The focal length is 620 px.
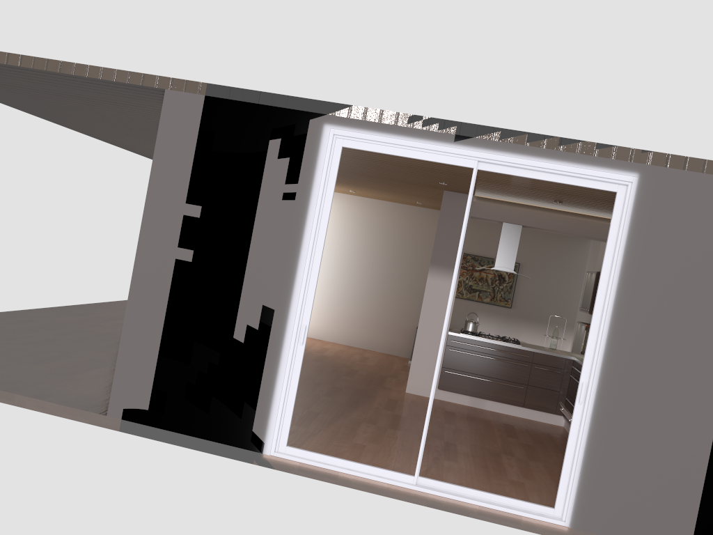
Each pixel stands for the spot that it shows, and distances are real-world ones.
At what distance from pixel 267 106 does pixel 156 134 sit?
3546 mm

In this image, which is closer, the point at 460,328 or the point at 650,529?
the point at 650,529

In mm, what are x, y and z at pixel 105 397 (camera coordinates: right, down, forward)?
(-2250, 1164, 5534)

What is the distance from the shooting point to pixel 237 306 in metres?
4.89

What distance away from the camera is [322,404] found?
672 cm

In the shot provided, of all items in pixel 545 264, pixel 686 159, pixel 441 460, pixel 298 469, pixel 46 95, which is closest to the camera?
pixel 686 159

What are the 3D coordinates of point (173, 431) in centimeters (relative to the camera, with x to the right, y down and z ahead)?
(-147, 132, 496)

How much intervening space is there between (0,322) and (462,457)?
5.94 m

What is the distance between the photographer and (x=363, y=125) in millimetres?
4750

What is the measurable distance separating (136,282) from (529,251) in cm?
751

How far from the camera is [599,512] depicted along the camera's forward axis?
4.49m

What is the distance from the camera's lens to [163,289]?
4.98 meters

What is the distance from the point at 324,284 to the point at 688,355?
7499 millimetres

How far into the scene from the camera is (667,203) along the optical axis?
14.5 ft

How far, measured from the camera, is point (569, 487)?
4.54 metres

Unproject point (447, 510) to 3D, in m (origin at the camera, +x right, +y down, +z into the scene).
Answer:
(0.68, 1.83, 4.65)

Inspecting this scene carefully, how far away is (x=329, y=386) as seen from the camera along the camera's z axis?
7658 mm

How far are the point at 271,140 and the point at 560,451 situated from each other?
4495 mm

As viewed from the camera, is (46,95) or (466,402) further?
(466,402)

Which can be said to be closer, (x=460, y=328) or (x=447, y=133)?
(x=447, y=133)

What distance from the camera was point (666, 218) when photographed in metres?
4.43

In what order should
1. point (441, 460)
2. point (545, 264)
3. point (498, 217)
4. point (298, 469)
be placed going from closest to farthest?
1. point (298, 469)
2. point (441, 460)
3. point (498, 217)
4. point (545, 264)

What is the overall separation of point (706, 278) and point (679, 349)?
1.77 feet
